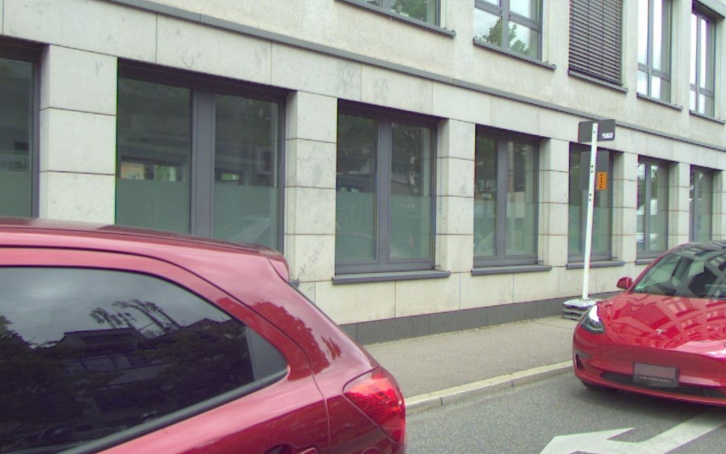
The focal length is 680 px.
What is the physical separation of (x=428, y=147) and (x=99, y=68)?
502 cm

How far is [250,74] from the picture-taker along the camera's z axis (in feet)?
22.2

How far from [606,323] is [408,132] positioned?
666cm

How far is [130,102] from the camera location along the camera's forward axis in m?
9.09

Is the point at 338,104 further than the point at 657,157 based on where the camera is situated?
No

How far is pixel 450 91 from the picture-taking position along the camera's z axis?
921cm

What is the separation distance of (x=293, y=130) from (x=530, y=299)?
16.9 feet

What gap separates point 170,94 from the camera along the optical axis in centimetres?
854

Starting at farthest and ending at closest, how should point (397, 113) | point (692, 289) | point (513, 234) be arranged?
1. point (513, 234)
2. point (397, 113)
3. point (692, 289)

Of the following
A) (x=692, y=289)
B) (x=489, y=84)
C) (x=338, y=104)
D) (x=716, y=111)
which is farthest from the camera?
(x=716, y=111)

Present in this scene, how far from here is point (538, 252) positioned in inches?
443

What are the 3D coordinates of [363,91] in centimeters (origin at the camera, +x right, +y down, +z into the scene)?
(-1, -153, 795)

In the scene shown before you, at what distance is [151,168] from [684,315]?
4.85 metres

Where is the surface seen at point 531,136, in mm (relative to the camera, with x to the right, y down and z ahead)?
(2621, -1382, 11036)

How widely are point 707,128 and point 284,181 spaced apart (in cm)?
1230

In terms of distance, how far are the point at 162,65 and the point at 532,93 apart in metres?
6.40

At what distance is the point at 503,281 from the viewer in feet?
33.3

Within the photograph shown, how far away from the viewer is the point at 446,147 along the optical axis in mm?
9255

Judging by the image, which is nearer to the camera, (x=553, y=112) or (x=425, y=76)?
(x=425, y=76)

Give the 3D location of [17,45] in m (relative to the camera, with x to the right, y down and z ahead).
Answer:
(-2.81, -1.42, 5.25)

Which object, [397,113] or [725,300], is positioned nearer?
[725,300]

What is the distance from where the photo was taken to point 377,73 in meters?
8.14

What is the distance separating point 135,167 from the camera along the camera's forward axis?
608 cm
